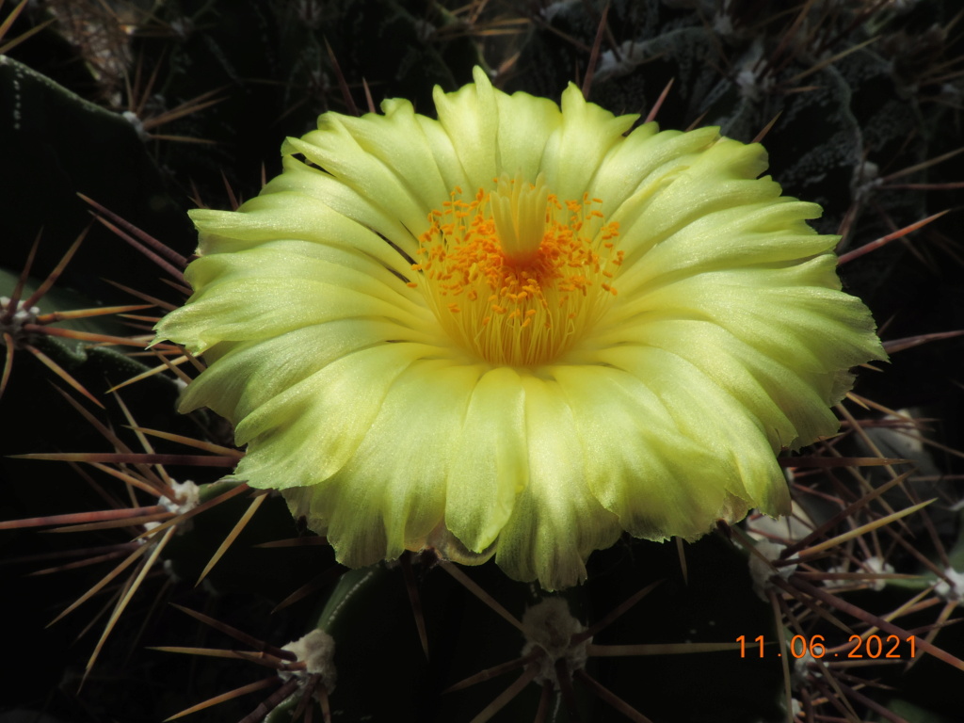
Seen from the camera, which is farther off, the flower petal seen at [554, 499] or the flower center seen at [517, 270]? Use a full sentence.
Comparing the flower center seen at [517, 270] and the flower petal seen at [554, 499], the more distant object is the flower center.

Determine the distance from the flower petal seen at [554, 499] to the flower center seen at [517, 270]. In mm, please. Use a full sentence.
The distance separating the flower petal seen at [554, 499] and the flower center seen at [517, 270] is roughly 42mm.

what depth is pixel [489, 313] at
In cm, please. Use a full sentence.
Seen from the camera, pixel [489, 313] lies at a depth of 14.4cm.

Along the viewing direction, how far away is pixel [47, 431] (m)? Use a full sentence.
Pixel [47, 431] lies at roughly 0.155m from the camera.

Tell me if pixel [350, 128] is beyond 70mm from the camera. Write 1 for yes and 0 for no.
1

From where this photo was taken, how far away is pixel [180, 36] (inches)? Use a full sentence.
The z-distance from the camera to pixel [180, 36] is 7.3in.

